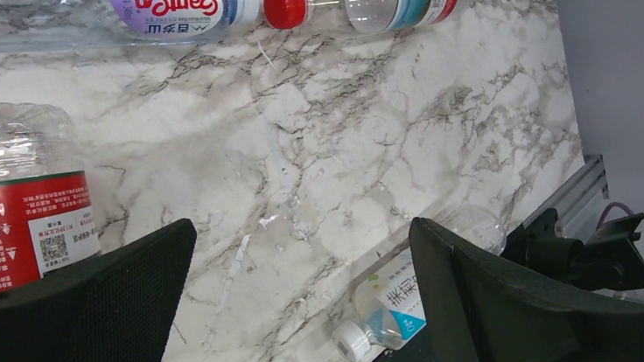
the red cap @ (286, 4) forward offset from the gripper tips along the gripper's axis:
7 inches
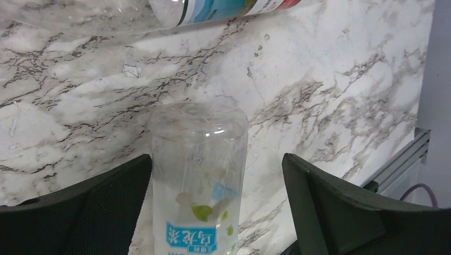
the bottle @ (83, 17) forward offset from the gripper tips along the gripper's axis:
2 inches
